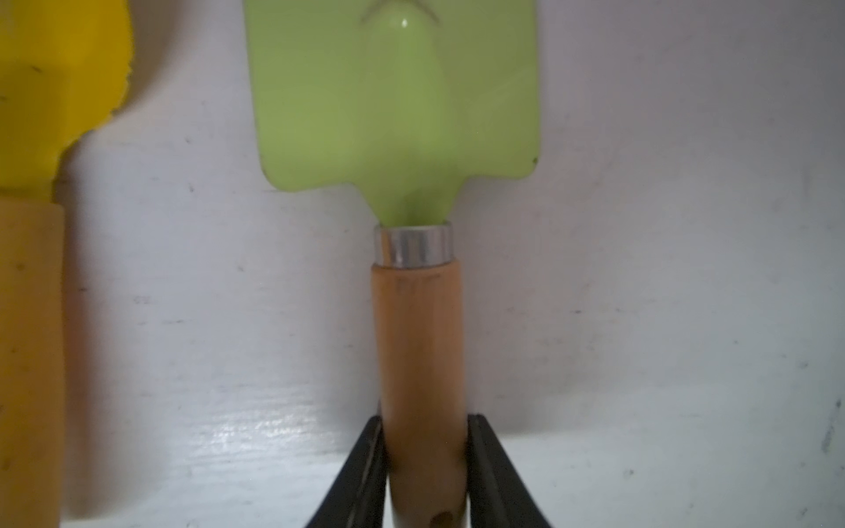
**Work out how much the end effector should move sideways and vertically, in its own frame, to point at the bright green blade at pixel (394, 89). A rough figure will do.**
1 cm left / 9 cm up

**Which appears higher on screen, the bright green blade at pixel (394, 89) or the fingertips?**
the bright green blade at pixel (394, 89)

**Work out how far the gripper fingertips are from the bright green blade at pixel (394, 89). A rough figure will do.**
9 cm

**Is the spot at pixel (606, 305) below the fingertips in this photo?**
no

